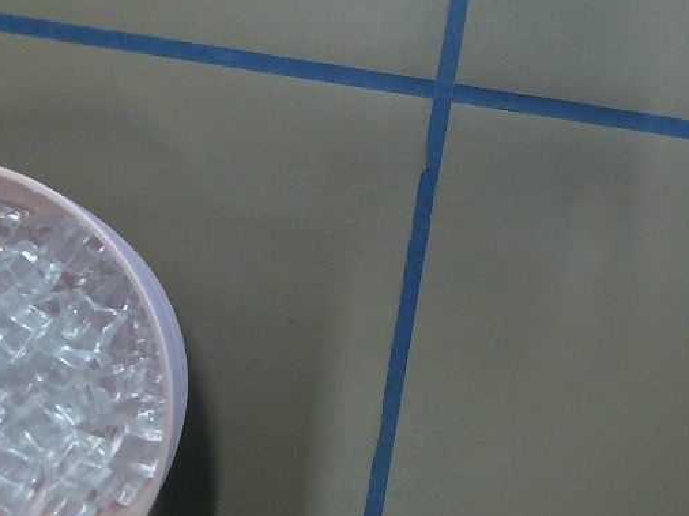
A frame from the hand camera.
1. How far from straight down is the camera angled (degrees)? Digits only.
7
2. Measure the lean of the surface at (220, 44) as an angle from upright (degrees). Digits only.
90
